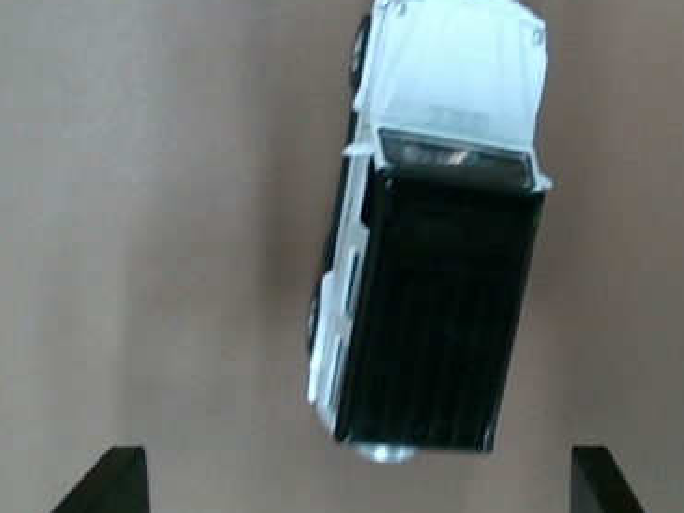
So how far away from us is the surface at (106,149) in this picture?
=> 208mm
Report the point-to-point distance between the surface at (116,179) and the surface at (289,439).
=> 96mm
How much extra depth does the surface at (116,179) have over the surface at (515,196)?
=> 32mm
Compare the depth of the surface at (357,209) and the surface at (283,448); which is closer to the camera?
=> the surface at (357,209)
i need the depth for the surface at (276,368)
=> 229mm
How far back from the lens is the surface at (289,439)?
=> 235mm
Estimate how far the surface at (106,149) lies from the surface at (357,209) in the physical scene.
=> 76mm
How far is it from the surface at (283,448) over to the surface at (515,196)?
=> 113mm
